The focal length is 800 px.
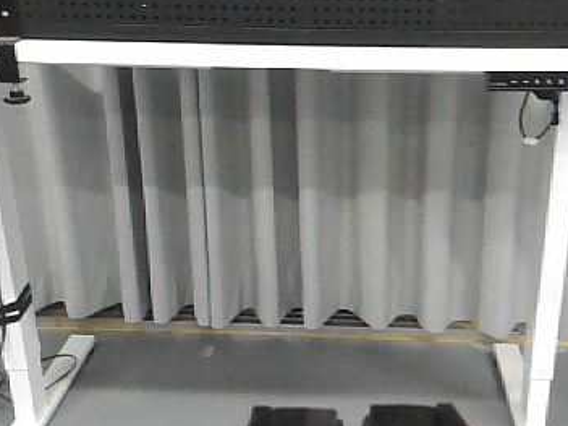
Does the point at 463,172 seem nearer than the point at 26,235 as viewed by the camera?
Yes

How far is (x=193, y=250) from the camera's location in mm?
2014

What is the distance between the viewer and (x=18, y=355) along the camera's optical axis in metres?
1.656

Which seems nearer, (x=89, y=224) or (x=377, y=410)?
(x=377, y=410)

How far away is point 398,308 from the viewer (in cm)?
207.0

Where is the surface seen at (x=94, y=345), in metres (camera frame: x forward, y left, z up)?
(2.068, 0.477, -0.338)

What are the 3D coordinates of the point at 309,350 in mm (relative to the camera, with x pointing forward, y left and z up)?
(2010, -65, -348)

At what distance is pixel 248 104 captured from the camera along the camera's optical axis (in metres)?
1.894

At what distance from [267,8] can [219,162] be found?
32.89 inches

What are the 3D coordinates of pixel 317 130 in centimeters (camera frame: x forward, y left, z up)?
(188.1, -8.0, 19.3)

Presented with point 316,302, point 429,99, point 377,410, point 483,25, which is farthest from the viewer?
point 316,302

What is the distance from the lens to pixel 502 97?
1811 mm

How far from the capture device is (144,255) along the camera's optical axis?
207.0cm

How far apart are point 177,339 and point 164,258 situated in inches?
8.60

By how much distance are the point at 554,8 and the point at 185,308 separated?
1.343 metres

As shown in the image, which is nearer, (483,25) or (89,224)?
(483,25)

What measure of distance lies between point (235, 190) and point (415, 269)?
498 millimetres

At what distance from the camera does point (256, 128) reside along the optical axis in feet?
6.222

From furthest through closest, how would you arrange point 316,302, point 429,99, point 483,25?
point 316,302 → point 429,99 → point 483,25

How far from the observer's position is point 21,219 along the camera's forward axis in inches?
82.71

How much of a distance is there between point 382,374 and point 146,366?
0.571m

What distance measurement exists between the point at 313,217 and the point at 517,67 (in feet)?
2.988

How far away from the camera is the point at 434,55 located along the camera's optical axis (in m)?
1.114
